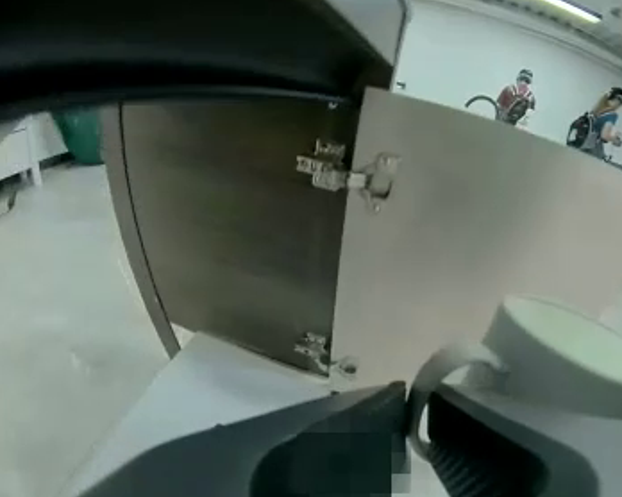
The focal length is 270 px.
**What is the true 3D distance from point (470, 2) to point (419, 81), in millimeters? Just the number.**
1440

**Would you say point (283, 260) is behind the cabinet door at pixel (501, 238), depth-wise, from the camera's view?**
Yes.

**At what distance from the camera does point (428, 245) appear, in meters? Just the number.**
0.256

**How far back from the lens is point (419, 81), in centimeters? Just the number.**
362.6

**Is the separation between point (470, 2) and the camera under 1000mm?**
No.

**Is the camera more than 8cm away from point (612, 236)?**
Yes.

